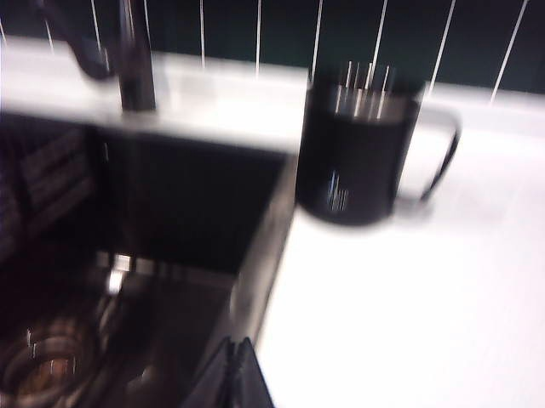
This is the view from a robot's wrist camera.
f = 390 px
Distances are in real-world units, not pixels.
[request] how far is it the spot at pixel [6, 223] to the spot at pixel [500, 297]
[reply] 16.4 inches.
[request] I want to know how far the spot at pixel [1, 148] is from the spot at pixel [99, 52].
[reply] 7.1 inches.
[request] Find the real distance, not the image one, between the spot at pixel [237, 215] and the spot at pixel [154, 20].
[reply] 11.4 inches.
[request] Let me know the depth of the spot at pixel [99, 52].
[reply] 16.2 inches.
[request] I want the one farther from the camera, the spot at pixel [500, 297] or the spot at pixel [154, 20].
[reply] The spot at pixel [154, 20].
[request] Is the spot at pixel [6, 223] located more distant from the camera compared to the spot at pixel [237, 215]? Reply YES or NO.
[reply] NO.
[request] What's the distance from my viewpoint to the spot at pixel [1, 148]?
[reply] 18.4 inches.
